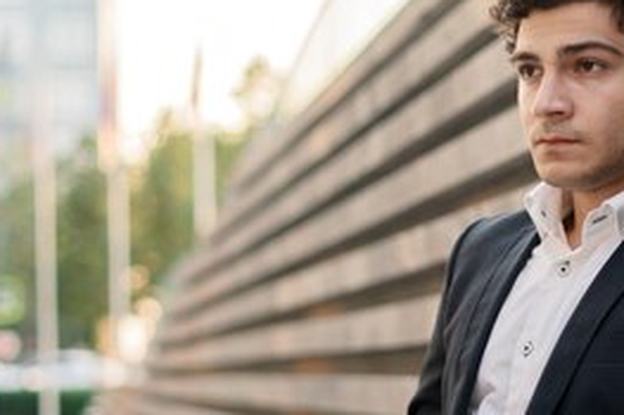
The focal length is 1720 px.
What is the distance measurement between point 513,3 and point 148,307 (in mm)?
48322

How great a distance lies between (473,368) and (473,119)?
2.12 metres

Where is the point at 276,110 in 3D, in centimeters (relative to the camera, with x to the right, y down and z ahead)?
(-20, -54, 970)

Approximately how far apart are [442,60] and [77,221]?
152ft

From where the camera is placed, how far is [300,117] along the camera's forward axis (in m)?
7.84

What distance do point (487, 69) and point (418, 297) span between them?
3.27 feet

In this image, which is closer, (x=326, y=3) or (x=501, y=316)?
(x=501, y=316)

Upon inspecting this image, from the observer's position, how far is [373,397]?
16.0ft

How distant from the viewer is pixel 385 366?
5.19m

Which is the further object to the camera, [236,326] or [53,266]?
[53,266]

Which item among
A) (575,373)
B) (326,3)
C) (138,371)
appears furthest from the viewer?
(138,371)

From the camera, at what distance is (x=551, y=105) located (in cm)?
224

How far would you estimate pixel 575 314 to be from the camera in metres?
2.12

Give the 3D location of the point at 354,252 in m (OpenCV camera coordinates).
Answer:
(0.14, 0.15, 5.75)

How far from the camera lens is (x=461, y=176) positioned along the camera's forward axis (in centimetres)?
433

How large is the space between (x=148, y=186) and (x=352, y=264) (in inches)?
1678

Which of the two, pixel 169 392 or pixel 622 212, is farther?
pixel 169 392

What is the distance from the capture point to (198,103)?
2328cm

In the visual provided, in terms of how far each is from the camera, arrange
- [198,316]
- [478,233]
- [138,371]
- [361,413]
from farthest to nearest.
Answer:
[138,371]
[198,316]
[361,413]
[478,233]

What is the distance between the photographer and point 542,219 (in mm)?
2351

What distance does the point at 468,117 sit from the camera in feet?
14.6

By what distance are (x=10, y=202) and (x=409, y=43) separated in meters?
53.4

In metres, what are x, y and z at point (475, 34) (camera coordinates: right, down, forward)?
(0.41, -0.43, 4.30)
